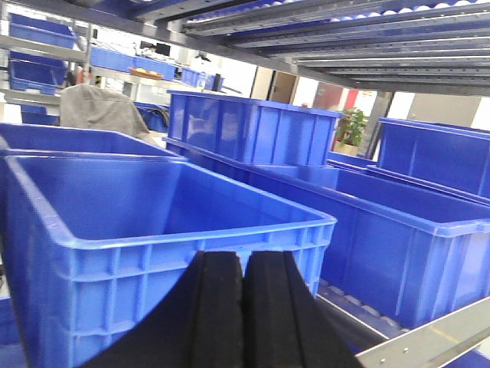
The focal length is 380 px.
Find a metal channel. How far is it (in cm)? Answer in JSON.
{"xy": [434, 344], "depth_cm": 59.2}
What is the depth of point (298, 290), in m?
0.096
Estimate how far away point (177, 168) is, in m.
0.723
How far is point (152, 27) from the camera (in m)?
1.078
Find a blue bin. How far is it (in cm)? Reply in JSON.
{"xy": [243, 129], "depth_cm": 92.2}
